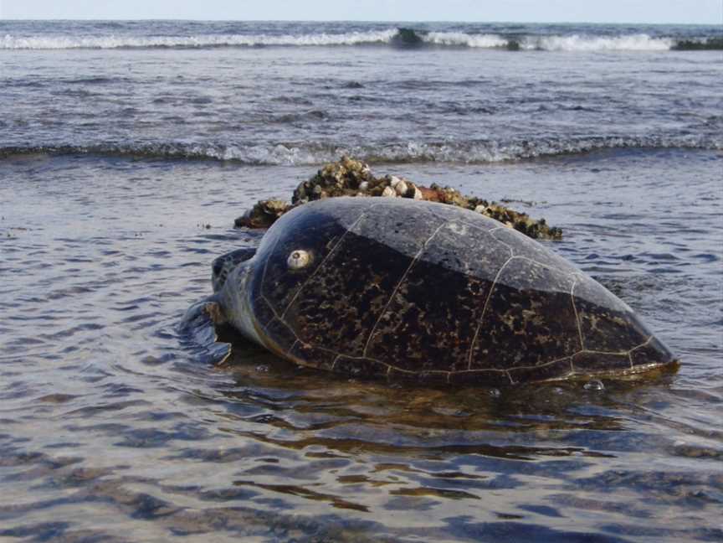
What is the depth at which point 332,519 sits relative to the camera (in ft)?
8.55

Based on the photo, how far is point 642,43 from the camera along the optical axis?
135 ft

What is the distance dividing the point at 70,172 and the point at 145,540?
25.1 feet

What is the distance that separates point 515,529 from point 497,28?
57.0 meters

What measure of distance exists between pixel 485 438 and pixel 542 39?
3904 cm

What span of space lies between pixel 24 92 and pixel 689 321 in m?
12.7

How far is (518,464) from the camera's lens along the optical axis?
9.95 ft

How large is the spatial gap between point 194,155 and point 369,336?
23.3ft

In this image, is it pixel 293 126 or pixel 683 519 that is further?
pixel 293 126

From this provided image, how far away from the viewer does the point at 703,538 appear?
8.29 feet

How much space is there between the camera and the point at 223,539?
98.9 inches

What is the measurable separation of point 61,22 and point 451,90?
1742 inches

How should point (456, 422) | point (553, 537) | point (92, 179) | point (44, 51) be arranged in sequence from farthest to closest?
point (44, 51), point (92, 179), point (456, 422), point (553, 537)

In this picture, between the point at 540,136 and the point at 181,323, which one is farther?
the point at 540,136

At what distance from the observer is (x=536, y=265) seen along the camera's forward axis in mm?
3967

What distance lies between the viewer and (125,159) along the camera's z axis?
33.9ft

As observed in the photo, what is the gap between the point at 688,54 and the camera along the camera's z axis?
110 ft

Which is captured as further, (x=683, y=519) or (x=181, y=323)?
(x=181, y=323)

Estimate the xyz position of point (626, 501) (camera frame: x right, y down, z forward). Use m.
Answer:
(0.80, 0.70, 2.77)

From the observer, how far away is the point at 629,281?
5.55 m

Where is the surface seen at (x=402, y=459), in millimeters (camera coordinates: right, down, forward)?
(136, 631, 3061)

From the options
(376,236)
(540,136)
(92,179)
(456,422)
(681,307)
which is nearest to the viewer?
(456,422)

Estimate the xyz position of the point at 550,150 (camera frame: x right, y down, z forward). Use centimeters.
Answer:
(234, -150, 1131)
